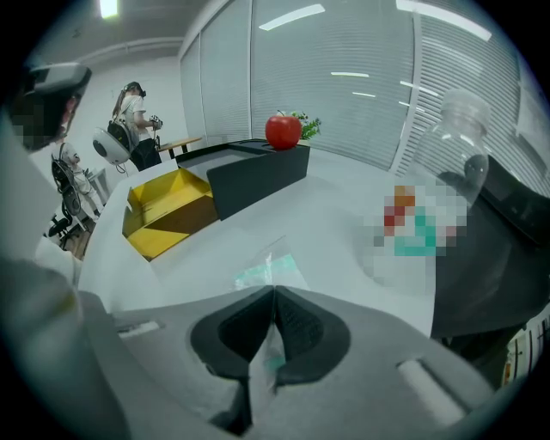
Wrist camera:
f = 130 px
* **the point at 165,257 distance from viewpoint:** 14cm
* **depth to the point at 329,147:** 68cm
* **the point at 387,195 depth from viewpoint:** 29cm
* **viewer distance to the point at 159,180:** 23cm
